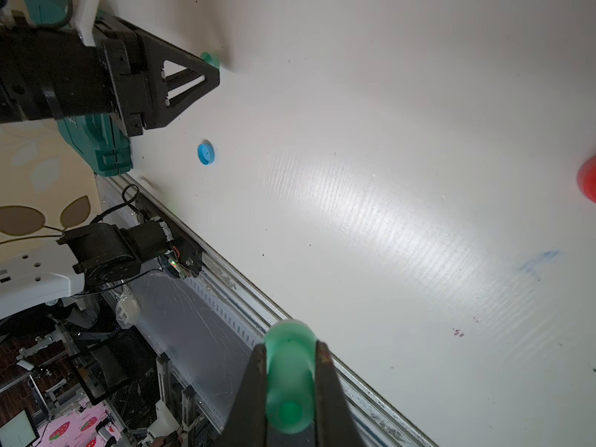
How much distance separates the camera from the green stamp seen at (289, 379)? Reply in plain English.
As far as I can tell, the green stamp seen at (289, 379) is 84 millimeters from the camera.
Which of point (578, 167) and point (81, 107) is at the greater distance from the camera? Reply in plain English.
Measured from the camera, the farther of point (578, 167) and point (81, 107) is point (81, 107).
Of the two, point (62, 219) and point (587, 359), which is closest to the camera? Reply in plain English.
Weighing point (62, 219) against point (587, 359) for camera distance, the nearer is point (587, 359).
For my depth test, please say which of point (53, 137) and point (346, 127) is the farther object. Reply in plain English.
Comparing how far point (53, 137) and point (346, 127) are from the camera, the farther is point (53, 137).
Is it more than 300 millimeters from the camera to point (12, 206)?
Yep
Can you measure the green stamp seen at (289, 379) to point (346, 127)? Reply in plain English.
Measured in 3D, the distance from the green stamp seen at (289, 379) to point (346, 127) is 183 millimeters.
